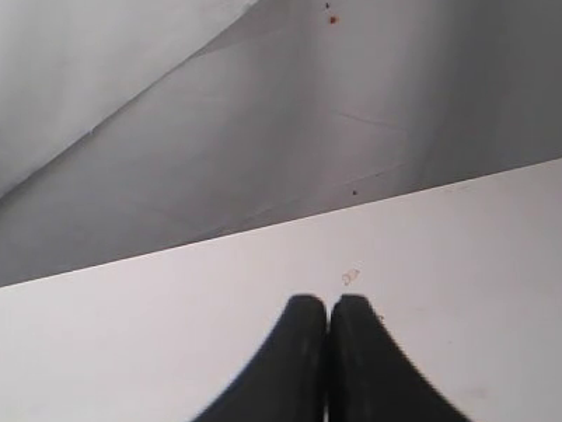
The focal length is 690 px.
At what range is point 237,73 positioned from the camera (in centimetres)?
92.2

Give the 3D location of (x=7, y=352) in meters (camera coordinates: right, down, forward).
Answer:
(-0.220, 0.114, 0.581)

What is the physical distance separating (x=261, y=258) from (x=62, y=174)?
423mm

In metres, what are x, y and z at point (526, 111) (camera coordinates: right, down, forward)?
(0.356, -0.144, 0.983)

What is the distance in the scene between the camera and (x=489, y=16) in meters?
0.92

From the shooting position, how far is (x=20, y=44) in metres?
0.86

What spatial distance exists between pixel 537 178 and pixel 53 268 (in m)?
0.67

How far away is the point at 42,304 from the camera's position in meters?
0.64

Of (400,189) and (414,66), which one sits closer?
(414,66)

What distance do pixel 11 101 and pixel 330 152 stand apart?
0.42 metres

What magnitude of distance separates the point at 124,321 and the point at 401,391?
0.53 m

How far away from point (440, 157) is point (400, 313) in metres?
0.54

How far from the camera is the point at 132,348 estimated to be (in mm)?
545

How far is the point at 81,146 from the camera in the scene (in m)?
0.93

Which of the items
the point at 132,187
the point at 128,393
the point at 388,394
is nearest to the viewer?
the point at 388,394

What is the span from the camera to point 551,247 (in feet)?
1.79

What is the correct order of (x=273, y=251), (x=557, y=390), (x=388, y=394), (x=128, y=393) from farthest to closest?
(x=273, y=251), (x=128, y=393), (x=557, y=390), (x=388, y=394)

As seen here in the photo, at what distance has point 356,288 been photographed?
552 millimetres

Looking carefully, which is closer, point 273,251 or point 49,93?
point 273,251

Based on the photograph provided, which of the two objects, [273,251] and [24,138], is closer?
[273,251]

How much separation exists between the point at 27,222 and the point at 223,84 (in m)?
0.33

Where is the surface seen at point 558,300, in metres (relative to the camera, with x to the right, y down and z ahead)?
(0.196, 0.064, 0.484)

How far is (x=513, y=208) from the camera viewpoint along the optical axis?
0.62 meters
